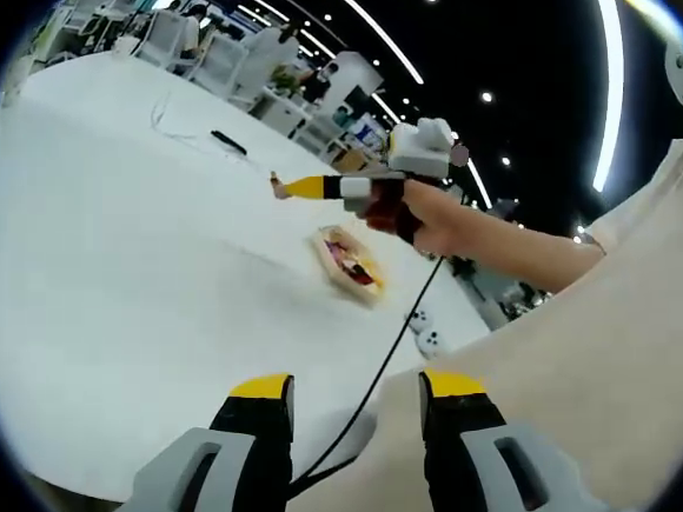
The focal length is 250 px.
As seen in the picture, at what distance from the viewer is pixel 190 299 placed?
23.0 cm

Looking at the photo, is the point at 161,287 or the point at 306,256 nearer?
the point at 161,287

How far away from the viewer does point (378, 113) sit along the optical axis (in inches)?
199.85

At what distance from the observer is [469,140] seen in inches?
169.70

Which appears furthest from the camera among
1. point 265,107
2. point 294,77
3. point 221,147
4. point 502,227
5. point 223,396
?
point 294,77

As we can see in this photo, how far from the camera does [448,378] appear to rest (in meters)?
0.091

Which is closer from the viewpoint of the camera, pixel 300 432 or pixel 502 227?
pixel 300 432

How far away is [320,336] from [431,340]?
310mm

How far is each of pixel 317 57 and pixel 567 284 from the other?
6.397m

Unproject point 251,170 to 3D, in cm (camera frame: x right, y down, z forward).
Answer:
(-22.1, -20.9, 55.7)

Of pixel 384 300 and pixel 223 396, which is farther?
pixel 384 300

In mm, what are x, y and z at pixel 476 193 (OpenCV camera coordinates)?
(2925, -1370, 4765)

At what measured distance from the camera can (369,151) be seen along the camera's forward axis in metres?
4.841

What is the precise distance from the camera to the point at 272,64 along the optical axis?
1.700 m

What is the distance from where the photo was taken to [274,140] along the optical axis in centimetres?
89.7

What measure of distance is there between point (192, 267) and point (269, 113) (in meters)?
2.792

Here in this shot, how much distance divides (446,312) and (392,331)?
1.751 ft

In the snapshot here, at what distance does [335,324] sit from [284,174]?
49.0cm

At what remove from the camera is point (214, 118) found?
621mm

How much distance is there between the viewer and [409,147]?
0.255 meters

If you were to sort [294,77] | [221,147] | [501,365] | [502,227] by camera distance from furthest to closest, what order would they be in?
[294,77], [221,147], [502,227], [501,365]

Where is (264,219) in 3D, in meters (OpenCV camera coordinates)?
(-0.145, -0.068, 0.451)

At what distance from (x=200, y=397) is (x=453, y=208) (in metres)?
0.312
